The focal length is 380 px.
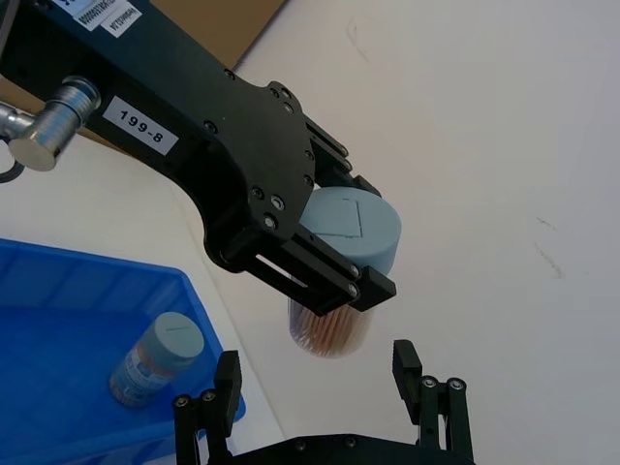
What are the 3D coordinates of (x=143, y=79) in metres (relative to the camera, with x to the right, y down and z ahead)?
(-0.046, -0.043, 0.106)

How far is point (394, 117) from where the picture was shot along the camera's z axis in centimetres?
48.0

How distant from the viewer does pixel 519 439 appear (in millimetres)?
329

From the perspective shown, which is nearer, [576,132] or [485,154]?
[576,132]

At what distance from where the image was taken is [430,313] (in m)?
0.397

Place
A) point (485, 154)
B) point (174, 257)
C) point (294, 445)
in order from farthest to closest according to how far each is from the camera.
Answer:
1. point (174, 257)
2. point (485, 154)
3. point (294, 445)

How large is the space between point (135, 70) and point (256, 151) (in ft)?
0.139

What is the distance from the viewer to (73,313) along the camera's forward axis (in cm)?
37.5

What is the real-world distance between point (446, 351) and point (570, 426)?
112 millimetres

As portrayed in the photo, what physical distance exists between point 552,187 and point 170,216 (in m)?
0.550

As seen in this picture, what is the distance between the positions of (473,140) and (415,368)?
13.47 inches

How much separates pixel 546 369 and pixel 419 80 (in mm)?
347

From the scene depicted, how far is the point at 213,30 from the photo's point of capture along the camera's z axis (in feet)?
2.092

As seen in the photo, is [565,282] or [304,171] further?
[565,282]

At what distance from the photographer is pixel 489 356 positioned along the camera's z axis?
35.6cm

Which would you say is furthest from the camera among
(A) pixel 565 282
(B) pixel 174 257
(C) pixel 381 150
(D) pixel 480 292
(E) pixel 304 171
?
(B) pixel 174 257

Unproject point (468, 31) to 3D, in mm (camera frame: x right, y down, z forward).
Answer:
(191, -241, 451)

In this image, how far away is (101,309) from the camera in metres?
0.396

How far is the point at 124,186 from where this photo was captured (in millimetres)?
619

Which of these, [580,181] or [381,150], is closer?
[580,181]

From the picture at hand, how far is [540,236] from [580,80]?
161 millimetres

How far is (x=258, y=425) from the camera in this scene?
448mm

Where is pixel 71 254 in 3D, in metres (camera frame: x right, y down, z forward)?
(-0.208, 0.019, 0.332)
